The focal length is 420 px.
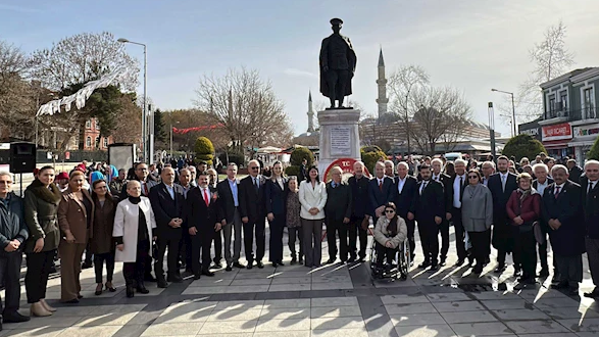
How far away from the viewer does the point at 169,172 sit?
6.63 m

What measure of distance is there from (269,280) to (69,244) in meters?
2.85

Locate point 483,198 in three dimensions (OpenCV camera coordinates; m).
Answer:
(2.96, 0.48, 6.51)

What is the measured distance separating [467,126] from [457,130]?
3352 mm

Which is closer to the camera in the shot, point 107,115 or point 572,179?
point 572,179

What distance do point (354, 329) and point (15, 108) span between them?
29.0m

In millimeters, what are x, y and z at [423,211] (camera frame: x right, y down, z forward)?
(2146, 741, 7055)

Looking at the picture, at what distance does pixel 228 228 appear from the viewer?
7549mm

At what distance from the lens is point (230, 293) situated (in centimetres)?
617

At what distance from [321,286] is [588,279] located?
417cm

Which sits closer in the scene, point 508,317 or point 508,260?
point 508,317

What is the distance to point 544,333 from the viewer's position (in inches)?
171

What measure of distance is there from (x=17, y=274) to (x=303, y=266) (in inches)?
164

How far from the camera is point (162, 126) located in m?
59.6

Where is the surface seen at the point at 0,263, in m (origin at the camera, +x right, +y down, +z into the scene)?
(-3.39, 1.07, 5.12)

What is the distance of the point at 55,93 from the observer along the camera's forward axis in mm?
33052

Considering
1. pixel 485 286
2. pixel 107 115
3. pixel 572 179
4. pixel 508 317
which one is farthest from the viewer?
pixel 107 115

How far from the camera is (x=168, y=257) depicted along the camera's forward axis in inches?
270

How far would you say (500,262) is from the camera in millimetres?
6910

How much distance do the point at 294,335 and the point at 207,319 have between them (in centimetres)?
120

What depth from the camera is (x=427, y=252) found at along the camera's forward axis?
7.17m

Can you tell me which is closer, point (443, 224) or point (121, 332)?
point (121, 332)

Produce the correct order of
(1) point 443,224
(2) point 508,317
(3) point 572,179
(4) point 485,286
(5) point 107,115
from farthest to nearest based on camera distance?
1. (5) point 107,115
2. (3) point 572,179
3. (1) point 443,224
4. (4) point 485,286
5. (2) point 508,317
